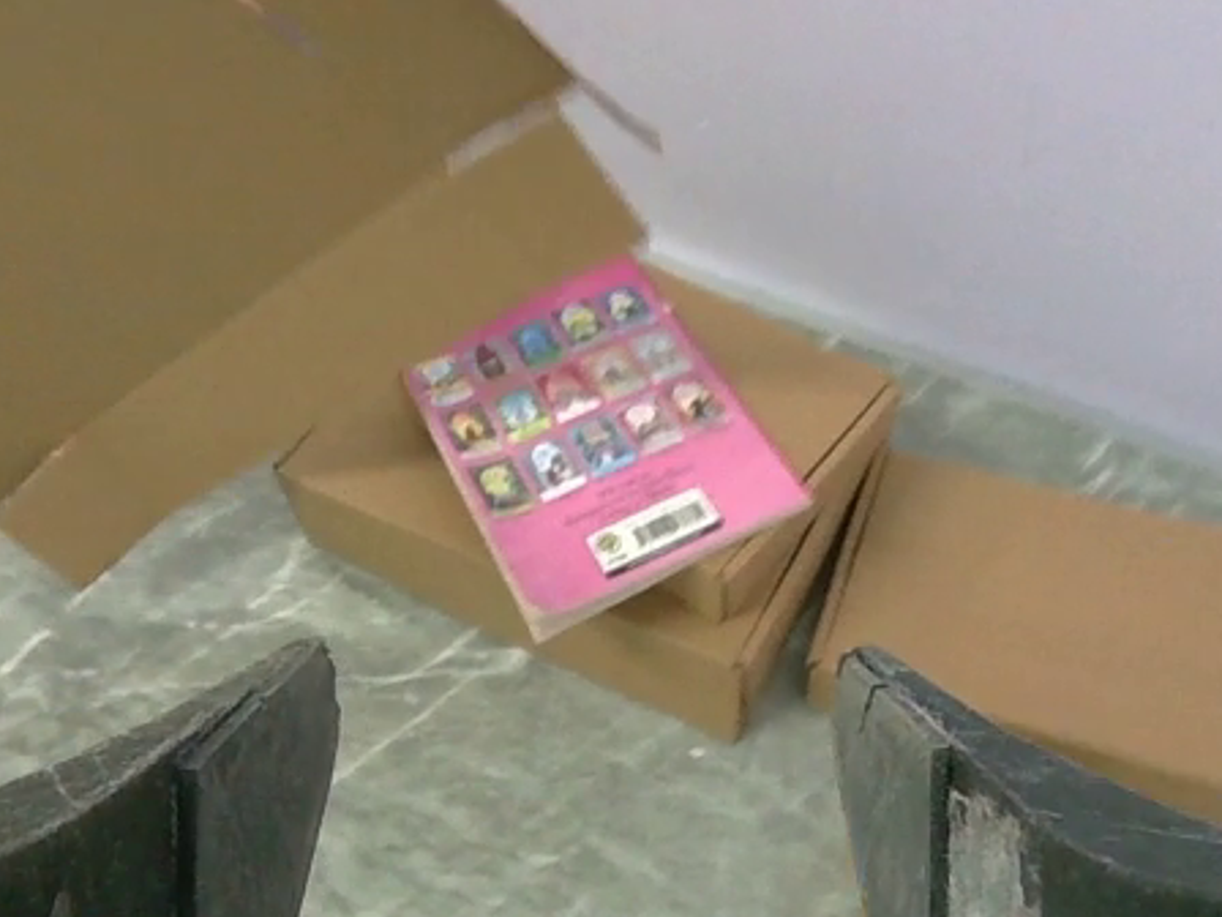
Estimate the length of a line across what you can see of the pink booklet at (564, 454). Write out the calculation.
Actual size ~ 12.8 cm
Edges: (466, 504), (718, 378)
Apparent size = sqrt((718 - 466)**2 + (504 - 378)**2) = 282 px
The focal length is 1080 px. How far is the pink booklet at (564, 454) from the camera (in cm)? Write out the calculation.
Distance from the camera = focal length * actual size / apparent size = 1080 * 12.8 / 282 = 49.0 cm
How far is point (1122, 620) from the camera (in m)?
0.474
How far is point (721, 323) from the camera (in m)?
0.518
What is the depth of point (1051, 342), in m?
0.584
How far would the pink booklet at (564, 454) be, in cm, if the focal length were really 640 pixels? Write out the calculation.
Distance from the camera = focal length * actual size / apparent size = 640 * 12.8 / 282 = 29.0 cm
